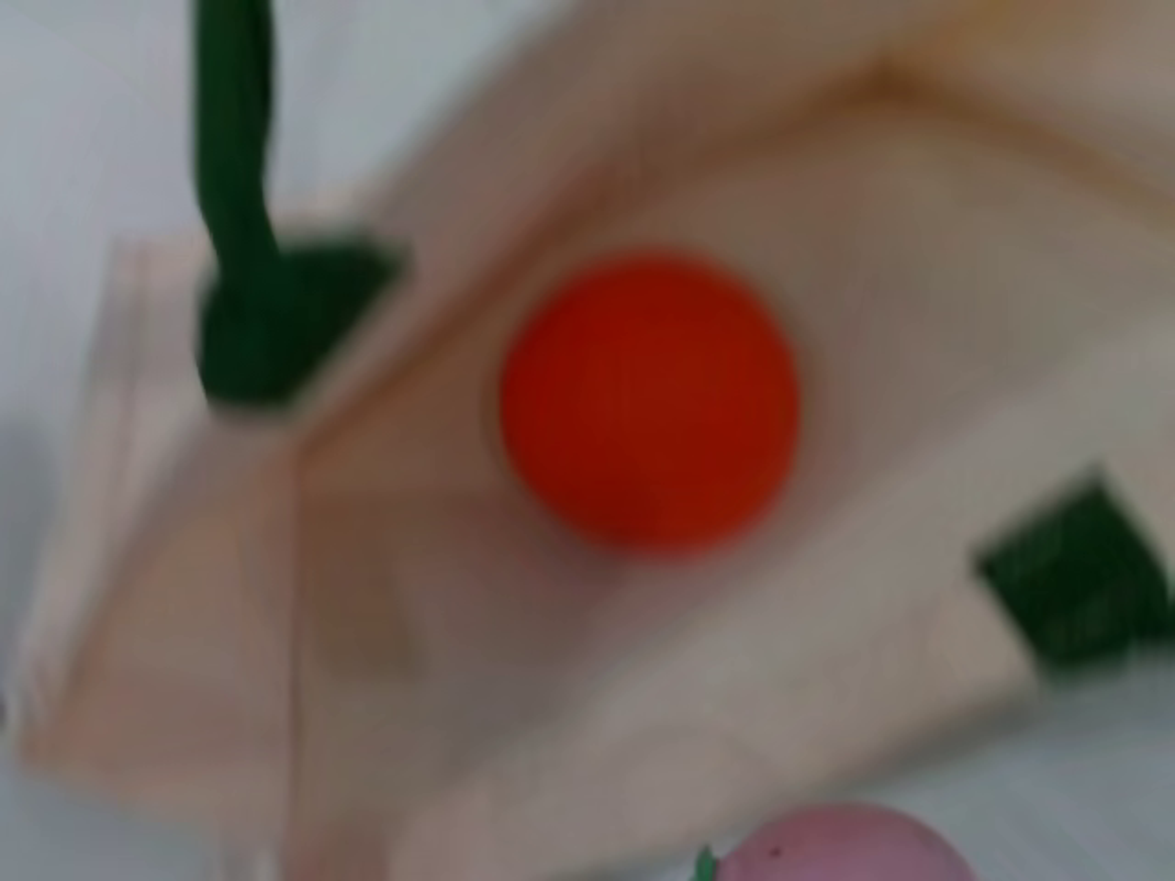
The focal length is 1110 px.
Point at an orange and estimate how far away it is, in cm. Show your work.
Location: (650, 399)
Edge pixels: (500, 403), (799, 403)
Apparent span = 799 - 500 = 299 px
True span: about 10.5 cm
Depth = focal length * true span / apparent span = 1110 * 10.5 / 299 = 39.0 cm
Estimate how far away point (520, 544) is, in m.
0.386
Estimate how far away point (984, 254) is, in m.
0.415
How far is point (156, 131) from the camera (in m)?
0.483
